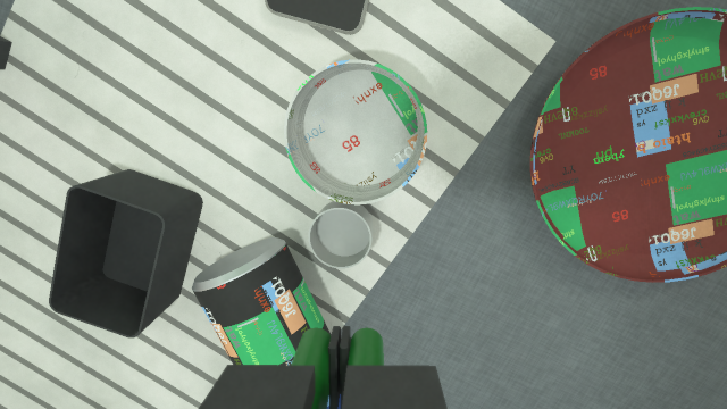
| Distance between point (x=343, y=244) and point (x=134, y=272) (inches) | 7 inches |
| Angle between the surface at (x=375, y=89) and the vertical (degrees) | 90 deg |
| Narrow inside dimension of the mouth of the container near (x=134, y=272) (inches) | 3 inches |
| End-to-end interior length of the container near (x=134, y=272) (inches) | 4 inches |
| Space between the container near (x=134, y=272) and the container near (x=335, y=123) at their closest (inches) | 4 inches |
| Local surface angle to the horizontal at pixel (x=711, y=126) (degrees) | 0 deg |
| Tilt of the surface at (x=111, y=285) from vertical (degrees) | 2 deg |
